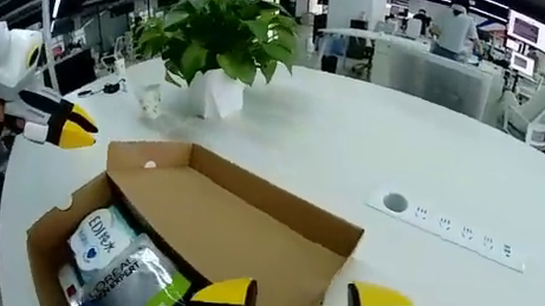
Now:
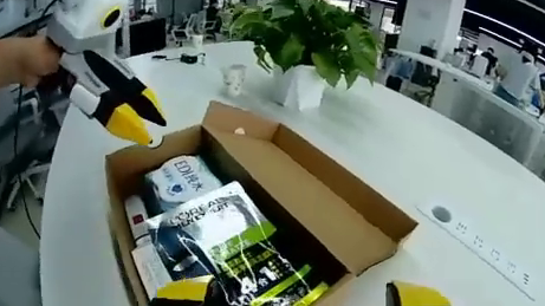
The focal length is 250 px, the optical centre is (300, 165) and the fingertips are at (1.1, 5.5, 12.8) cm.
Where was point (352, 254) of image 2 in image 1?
[280, 301]
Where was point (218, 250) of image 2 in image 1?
out of view
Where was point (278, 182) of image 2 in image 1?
[197, 216]
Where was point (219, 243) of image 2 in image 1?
out of view
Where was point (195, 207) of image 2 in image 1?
[109, 273]
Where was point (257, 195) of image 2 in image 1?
[166, 246]
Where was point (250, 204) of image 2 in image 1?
[160, 259]
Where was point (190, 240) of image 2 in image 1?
out of view
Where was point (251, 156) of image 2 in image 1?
[161, 195]
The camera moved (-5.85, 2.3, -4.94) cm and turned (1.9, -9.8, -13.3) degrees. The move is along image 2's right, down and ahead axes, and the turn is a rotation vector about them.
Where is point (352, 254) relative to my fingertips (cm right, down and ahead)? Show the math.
Match in image 1: (280, 301)
Lens distortion: too large to triangulate
Estimated depth ~ 21.6 cm
Right of the camera ~ 4.8 cm
Down from the camera ~ 8.2 cm
From the fingertips = (right, down, depth) - fingertips = (4.8, 8.2, 21.6) - (1.1, 5.5, 12.8) = (3.7, 2.7, 8.8) cm
Between the fingers? no
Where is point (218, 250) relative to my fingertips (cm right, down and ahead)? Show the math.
Match in image 1: out of view, so can't triangulate
Estimated depth ~ 21.0 cm
Right of the camera ~ -7.5 cm
Down from the camera ~ 7.8 cm
From the fingertips = (right, down, depth) - fingertips = (-7.5, 7.8, 21.0) - (1.1, 5.5, 12.8) = (-8.6, 2.3, 8.2) cm
Between the fingers? no
